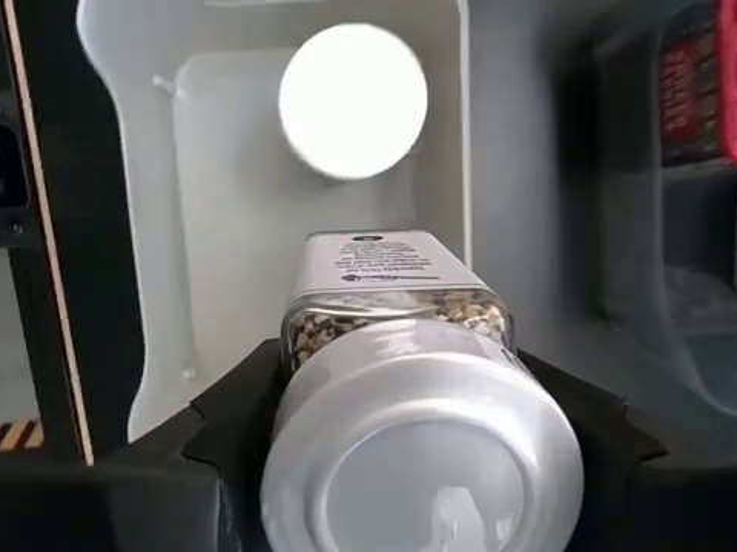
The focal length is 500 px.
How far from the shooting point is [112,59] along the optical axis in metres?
0.185

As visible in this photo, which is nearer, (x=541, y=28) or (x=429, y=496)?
(x=429, y=496)

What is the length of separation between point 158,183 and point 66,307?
0.096 metres

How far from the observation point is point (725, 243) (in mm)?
284

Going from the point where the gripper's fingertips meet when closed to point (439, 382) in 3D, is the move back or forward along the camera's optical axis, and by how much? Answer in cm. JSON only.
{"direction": "back", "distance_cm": 3.9}

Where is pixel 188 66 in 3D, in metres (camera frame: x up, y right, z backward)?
(0.109, -0.095, -0.257)

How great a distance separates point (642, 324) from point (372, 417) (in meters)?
0.235

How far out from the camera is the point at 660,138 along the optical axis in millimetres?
228

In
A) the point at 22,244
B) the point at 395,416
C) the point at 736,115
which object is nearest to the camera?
the point at 395,416

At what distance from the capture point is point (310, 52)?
15.7cm

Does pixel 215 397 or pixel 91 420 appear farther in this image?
pixel 91 420

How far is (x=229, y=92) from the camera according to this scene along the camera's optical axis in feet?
0.853

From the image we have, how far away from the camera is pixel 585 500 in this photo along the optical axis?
7.3 centimetres

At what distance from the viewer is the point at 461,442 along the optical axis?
0.071 m

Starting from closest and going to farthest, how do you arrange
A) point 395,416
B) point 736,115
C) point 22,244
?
1. point 395,416
2. point 736,115
3. point 22,244

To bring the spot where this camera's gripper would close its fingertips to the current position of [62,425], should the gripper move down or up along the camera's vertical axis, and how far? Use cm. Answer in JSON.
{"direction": "down", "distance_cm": 6.8}

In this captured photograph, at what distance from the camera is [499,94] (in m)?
0.268

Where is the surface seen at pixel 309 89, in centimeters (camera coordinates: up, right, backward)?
(5.9, -1.9, -15.9)

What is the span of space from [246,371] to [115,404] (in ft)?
0.777

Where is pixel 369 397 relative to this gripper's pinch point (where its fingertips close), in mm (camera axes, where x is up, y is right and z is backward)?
(2, -5, 38)

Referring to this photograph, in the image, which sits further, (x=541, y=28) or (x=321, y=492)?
(x=541, y=28)

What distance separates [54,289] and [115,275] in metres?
0.034

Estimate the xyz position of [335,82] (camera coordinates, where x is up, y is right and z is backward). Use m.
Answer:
(0.061, -0.011, -0.158)

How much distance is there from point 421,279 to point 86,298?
0.781ft

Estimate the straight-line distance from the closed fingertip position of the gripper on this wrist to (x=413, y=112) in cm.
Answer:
9.1

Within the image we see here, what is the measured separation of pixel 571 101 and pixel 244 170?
0.178 metres

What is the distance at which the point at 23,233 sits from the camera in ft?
0.837
